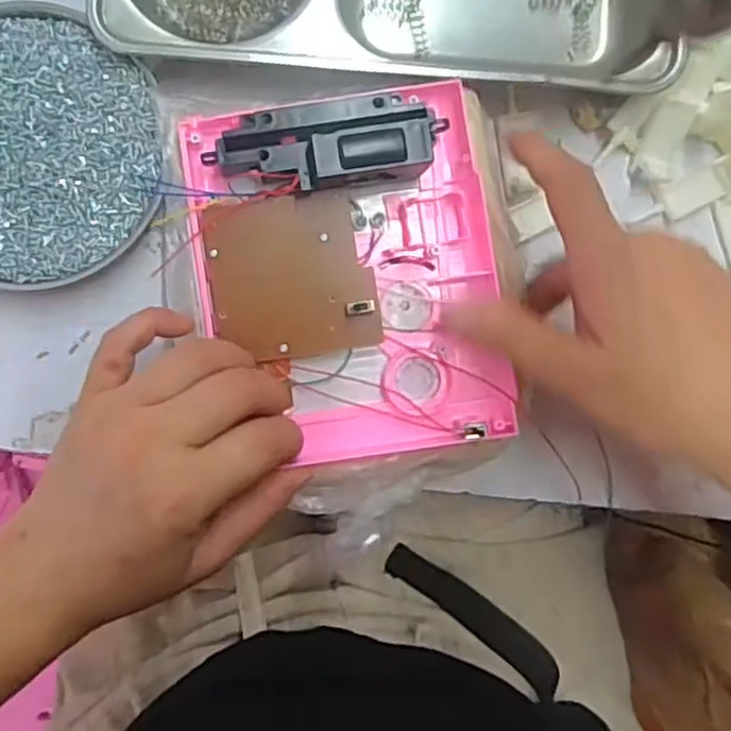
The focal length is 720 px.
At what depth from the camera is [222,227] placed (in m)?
0.320

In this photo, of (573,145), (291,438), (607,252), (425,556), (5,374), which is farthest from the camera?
(425,556)

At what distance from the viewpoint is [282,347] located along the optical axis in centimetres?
32.8

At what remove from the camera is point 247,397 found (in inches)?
11.49

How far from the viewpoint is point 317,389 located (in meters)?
0.338

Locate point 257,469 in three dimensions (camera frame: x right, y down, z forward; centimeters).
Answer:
(-4.5, 4.1, 29.6)

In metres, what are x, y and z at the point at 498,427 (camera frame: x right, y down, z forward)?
(0.057, 0.026, 0.334)

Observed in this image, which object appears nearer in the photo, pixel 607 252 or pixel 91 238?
pixel 607 252

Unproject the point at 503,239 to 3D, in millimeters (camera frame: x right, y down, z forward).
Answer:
(62, -59, 336)

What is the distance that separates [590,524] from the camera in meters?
0.517

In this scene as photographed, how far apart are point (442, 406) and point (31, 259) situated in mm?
205

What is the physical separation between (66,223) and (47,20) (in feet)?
0.325

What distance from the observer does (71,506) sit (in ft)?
0.916

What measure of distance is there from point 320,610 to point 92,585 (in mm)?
195

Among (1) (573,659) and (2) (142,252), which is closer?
(2) (142,252)

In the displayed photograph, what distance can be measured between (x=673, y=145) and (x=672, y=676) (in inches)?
25.11

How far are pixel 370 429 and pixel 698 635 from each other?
648 mm

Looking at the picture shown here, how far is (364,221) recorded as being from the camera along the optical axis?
330mm

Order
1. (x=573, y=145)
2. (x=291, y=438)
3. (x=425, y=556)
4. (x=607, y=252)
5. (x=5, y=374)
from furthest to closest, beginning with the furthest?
(x=425, y=556)
(x=573, y=145)
(x=5, y=374)
(x=291, y=438)
(x=607, y=252)

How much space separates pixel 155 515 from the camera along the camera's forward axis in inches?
10.54

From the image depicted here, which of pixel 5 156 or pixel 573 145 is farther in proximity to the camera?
pixel 573 145

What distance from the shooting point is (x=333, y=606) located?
451mm

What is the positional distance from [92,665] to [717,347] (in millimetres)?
402
